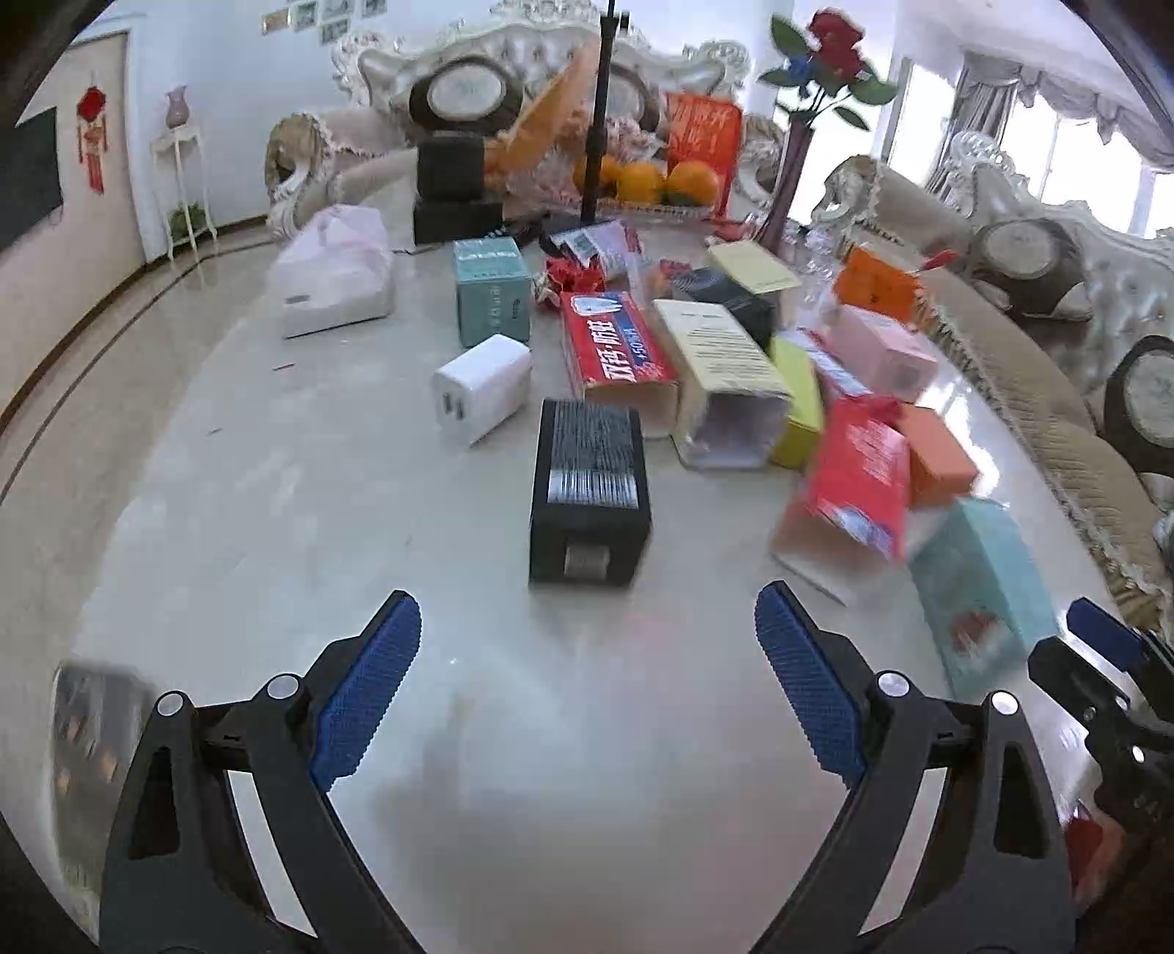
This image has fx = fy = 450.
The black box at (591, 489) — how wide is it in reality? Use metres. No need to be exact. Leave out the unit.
0.04
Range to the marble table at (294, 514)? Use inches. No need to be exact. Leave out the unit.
7
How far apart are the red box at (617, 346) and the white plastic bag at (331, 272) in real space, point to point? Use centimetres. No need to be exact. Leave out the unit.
22
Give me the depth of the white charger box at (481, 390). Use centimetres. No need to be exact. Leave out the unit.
19
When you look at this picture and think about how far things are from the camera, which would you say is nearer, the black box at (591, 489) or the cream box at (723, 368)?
black box
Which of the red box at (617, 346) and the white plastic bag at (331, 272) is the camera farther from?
white plastic bag
